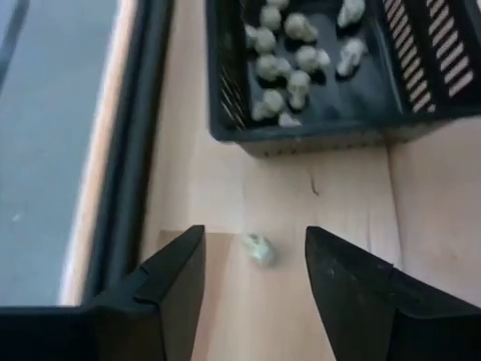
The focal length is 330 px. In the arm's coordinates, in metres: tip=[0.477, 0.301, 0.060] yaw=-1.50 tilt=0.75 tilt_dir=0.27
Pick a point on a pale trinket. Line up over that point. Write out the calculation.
Pale trinket: at (257, 249)
Going straight down, the gripper lands at: (268, 263)
Gap right in the picture ~ -0.005 m
Gap up in the picture ~ 0.006 m
Picture right, in the arm's axes = (cos(yaw), sin(yaw)) = (cos(-1.50), sin(-1.50)) = (0.071, -0.997)
Picture up, in the arm's axes = (-sin(yaw), cos(yaw)) = (0.997, 0.071)
Move = gap right * picture right + gap up * picture up = -0.005 * (0.071, -0.997) + 0.006 * (0.997, 0.071) = (0.006, 0.005) m
New position = tip + move = (0.477, 0.301) + (0.006, 0.005) = (0.483, 0.306) m
Length of the move = sqrt(0.006**2 + 0.005**2) = 0.008 m
Lined up before moving (within 0.02 m)? 0.008 < 0.02, so yes
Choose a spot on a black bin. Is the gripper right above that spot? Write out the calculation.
Black bin: at (465, 95)
Going straight down, the gripper lands at: (268, 263)
Gap right in the picture ~ 0.087 m
Gap up in the picture ~ 0.060 m
Picture right, in the arm's axes = (cos(yaw), sin(yaw)) = (cos(-1.50), sin(-1.50)) = (0.071, -0.997)
Picture up, in the arm's axes = (-sin(yaw), cos(yaw)) = (0.997, 0.071)
Move = gap right * picture right + gap up * picture up = 0.087 * (0.071, -0.997) + 0.060 * (0.997, 0.071) = (0.066, -0.082) m
New position = tip + move = (0.477, 0.301) + (0.066, -0.082) = (0.543, 0.219) m
Length of the move = sqrt(0.066**2 + (-0.082)**2) = 0.105 m
Lined up (within 0.02 m)? 0.105 >= 0.02, so no
